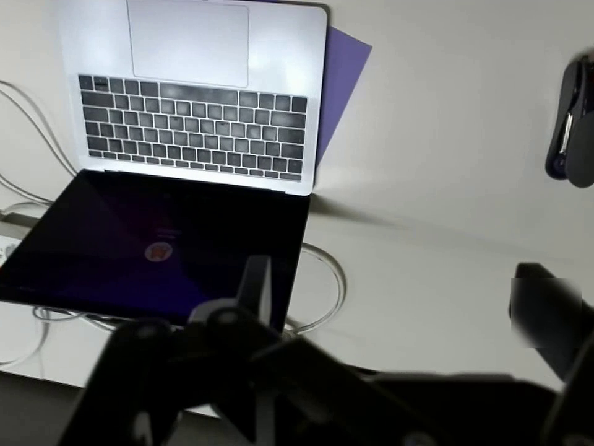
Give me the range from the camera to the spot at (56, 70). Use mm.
I'd estimate 558 mm.

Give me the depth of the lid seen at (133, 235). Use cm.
About 51.8 cm.

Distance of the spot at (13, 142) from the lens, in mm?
It's about 610 mm away.

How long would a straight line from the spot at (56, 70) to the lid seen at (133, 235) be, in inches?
Just about 9.0 in.

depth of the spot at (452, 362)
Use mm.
It's about 673 mm away.

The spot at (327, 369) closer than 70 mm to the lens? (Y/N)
N

